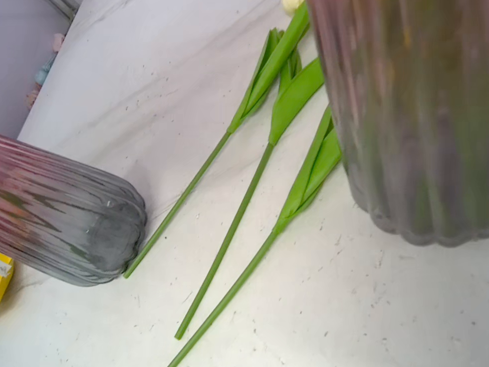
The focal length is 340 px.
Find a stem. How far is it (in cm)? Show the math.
Pixel: (271, 146)
Endpoints: (178, 339), (272, 144)
Apparent size = √((272 - 178)² + (339 - 144)²) = 216 px
Real size ≈ 16.6 cm
Depth = focal length · real size / apparent size = 340 · 16.6 / 216 = 26.1 cm
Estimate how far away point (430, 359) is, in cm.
18.0
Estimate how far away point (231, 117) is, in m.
0.33
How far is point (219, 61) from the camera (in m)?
0.37
